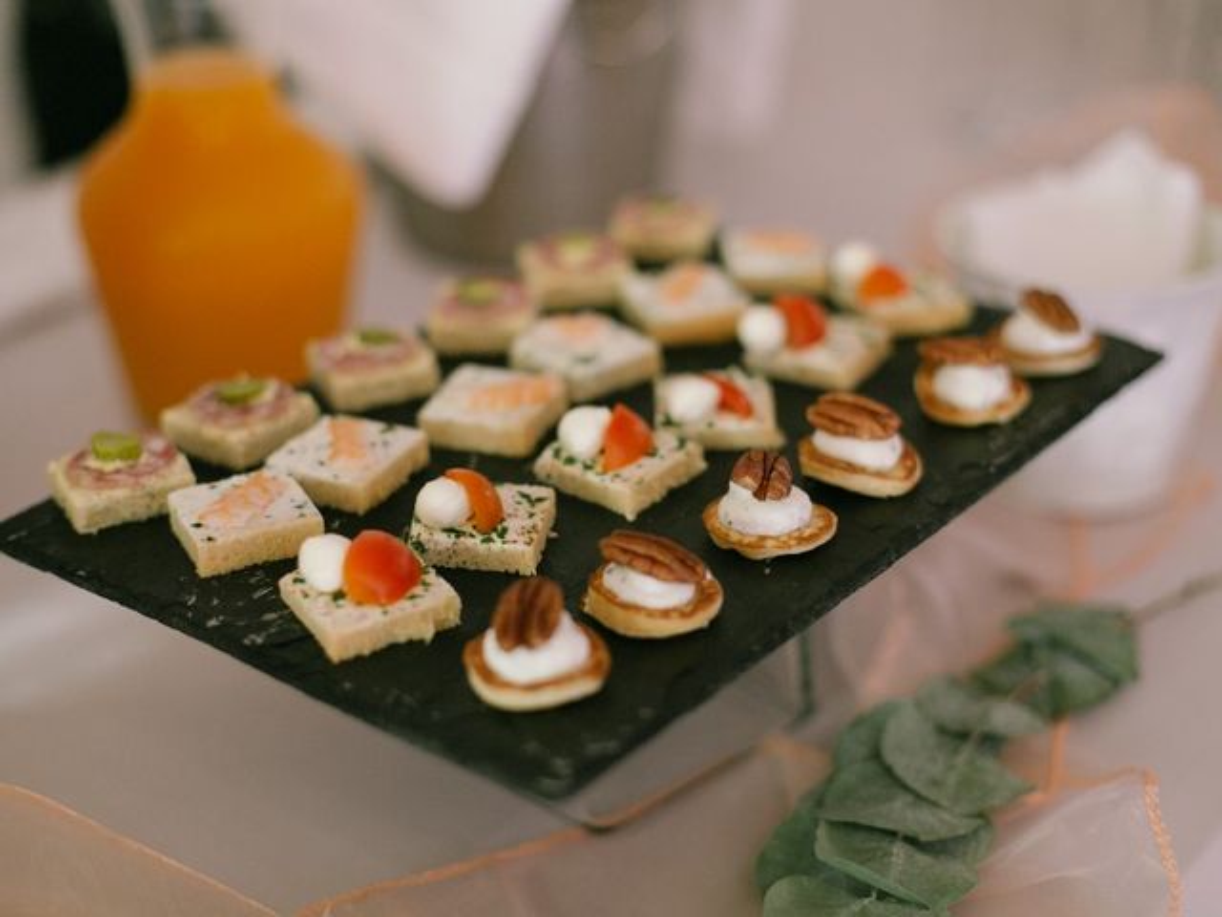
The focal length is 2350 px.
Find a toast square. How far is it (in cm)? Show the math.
Location: (371, 621)
Edges: (294, 614), (461, 612)
Size in pixels = sqrt((461 - 294)^2 + (614 - 612)^2) = 167 px
Physical size ≈ 4.6 cm
Depth = focal length * physical size / size in pixels = 2350 * 4.6 / 167 = 64.7 cm
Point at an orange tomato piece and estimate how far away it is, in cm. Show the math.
Location: (379, 570)
Edges: (344, 564), (422, 574)
Size in pixels = sqrt((422 - 344)^2 + (574 - 564)^2) = 79 px
Physical size ≈ 2.2 cm
Depth = focal length * physical size / size in pixels = 2350 * 2.2 / 79 = 65.4 cm
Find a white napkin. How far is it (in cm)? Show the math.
Location: (1091, 220)
Edges: (963, 237), (1201, 205)
Size in pixels = sqrt((1201 - 963)^2 + (237 - 205)^2) = 240 px
Physical size ≈ 9.2 cm
Depth = focal length * physical size / size in pixels = 2350 * 9.2 / 240 = 90.1 cm
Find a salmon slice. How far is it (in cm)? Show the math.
Location: (514, 394)
Edges: (466, 402), (558, 386)
Size in pixels = sqrt((558 - 466)^2 + (402 - 386)^2) = 93 px
Physical size ≈ 3.0 cm
Depth = focal length * physical size / size in pixels = 2350 * 3.0 / 93 = 75.8 cm
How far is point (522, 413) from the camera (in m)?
0.747
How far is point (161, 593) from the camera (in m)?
0.675
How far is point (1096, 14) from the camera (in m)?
1.155
